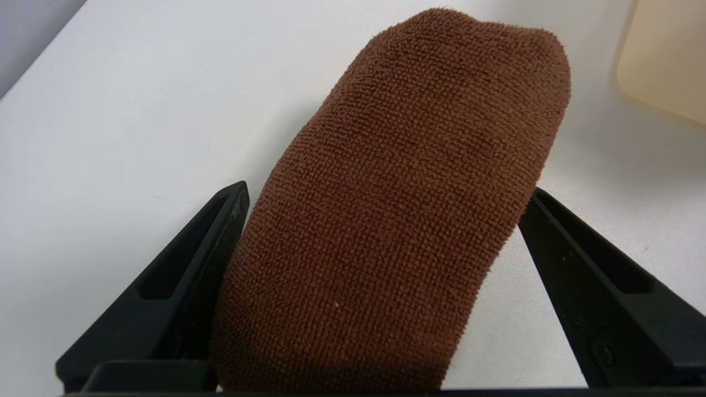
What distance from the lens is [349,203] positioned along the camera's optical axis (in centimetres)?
7.9

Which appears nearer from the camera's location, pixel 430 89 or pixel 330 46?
pixel 430 89

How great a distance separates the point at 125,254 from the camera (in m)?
0.151

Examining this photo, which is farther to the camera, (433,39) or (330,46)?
(330,46)

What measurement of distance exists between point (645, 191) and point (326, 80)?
0.492 ft

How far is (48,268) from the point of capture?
15.0 centimetres

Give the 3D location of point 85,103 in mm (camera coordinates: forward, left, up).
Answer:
(160, 121, 44)

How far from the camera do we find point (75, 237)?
15.2 centimetres

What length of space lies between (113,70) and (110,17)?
2.7 centimetres

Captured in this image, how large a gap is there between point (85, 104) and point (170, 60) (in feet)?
0.140

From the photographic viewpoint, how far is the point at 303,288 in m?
0.078

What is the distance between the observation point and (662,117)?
0.519 feet

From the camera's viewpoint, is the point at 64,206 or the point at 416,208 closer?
the point at 416,208

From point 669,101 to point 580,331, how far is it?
0.124 meters

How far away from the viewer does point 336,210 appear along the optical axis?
0.079 m

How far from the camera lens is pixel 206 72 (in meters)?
0.162

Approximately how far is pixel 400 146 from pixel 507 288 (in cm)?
10.2

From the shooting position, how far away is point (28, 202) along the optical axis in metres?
0.154

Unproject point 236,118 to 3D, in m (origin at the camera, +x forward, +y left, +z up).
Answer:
(0.160, 0.052, 0.037)

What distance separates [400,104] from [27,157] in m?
0.173

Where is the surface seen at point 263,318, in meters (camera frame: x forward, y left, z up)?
(0.079, 0.020, -0.026)
